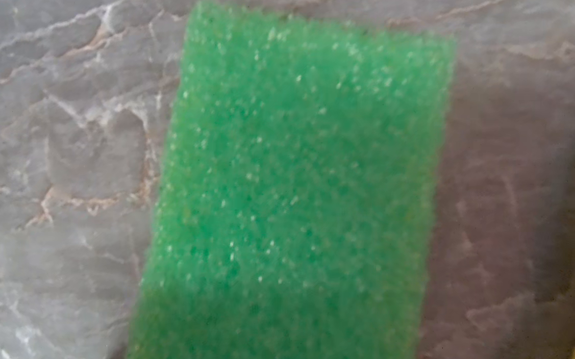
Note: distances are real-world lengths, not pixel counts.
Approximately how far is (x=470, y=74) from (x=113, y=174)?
4.43 inches

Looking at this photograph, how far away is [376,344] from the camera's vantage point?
3.80 inches

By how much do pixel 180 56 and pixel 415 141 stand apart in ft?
0.249

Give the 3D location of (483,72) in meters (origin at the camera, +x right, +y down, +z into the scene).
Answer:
(0.059, -0.029, 0.115)

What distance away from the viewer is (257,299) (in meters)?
0.096

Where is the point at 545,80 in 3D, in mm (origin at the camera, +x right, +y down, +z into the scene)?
(76, -27, 116)

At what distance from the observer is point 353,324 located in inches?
3.82

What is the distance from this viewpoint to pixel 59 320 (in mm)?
92

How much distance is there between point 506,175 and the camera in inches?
4.32

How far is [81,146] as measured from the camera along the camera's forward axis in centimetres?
10.2

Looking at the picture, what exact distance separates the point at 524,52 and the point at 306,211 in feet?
0.265

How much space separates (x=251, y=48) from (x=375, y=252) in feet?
0.226

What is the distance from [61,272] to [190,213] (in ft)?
0.139

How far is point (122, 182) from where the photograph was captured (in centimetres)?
10.1

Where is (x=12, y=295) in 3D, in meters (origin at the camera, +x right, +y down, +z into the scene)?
(-0.083, 0.033, 0.092)

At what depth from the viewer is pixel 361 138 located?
0.352 feet

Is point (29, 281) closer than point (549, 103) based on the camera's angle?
Yes

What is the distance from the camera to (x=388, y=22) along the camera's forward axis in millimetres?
116

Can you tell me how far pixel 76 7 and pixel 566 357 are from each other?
6.95 inches
